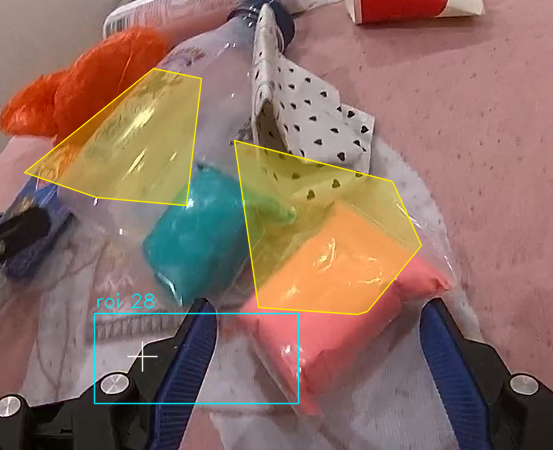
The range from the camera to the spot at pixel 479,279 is 0.117 metres.
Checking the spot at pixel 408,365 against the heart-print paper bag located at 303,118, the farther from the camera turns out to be the heart-print paper bag located at 303,118.
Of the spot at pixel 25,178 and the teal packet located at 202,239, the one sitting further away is the spot at pixel 25,178.
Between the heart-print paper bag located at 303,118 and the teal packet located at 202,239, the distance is 0.060 metres.
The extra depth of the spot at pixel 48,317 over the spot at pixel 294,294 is 0.072 metres.
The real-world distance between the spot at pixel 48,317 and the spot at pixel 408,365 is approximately 0.182 metres.
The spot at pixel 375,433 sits 0.105 metres from the camera.
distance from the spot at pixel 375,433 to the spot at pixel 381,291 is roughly 0.045 metres
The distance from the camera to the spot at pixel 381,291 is 0.107 metres.
